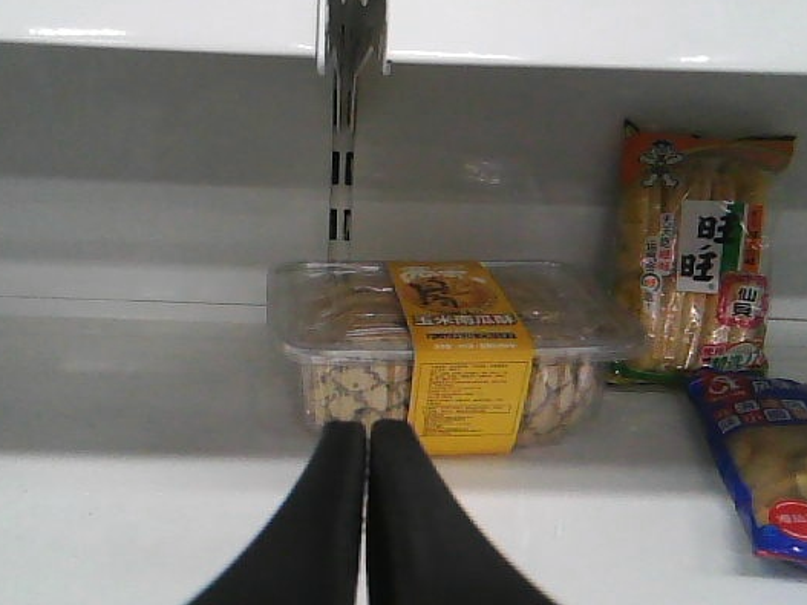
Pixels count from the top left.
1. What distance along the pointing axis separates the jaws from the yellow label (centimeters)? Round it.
I'd say 30 cm.
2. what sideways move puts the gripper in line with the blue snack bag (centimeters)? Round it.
I'd say 26 cm right.
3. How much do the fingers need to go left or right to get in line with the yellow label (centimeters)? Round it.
Approximately 7 cm right.
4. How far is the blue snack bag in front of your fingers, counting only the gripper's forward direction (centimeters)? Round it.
Approximately 30 cm.
